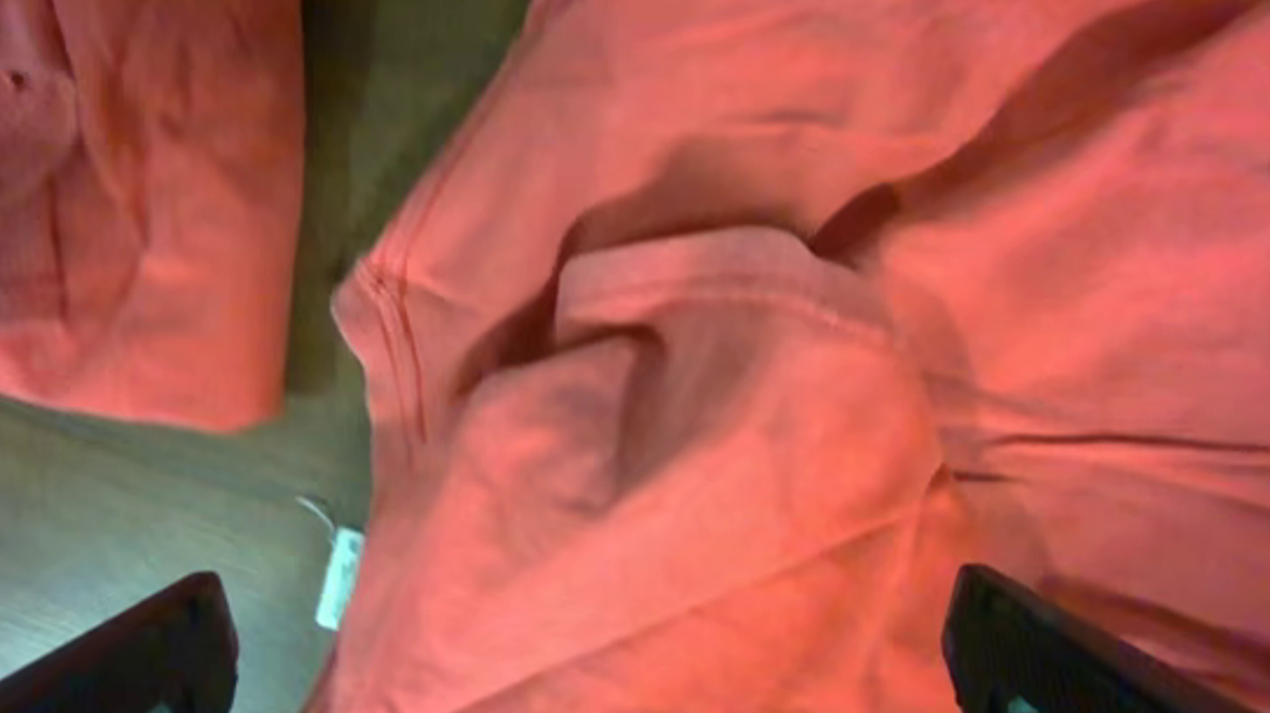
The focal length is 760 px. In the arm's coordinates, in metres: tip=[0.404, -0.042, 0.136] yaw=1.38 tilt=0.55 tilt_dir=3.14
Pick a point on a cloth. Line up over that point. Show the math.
Cloth: pixel (76, 47)
Spot straight below the gripper: (634, 509)
Gap right in the picture ~ -0.162 m
Gap up in the picture ~ 0.127 m
Picture right, in the arm's axes = (cos(yaw), sin(yaw)) = (cos(1.38), sin(1.38)) = (0.190, 0.982)
Picture up, in the arm's axes = (-sin(yaw), cos(yaw)) = (-0.982, 0.190)
Move = gap right * picture right + gap up * picture up = -0.162 * (0.190, 0.982) + 0.127 * (-0.982, 0.190) = (-0.155, -0.135) m
Goal = tip + move = (0.404, -0.042) + (-0.155, -0.135) = (0.249, -0.177) m
Length of the move = sqrt((-0.155)**2 + (-0.135)**2) = 0.206 m
Already lined up (within 0.02 m)? 0.206 >= 0.02, so no
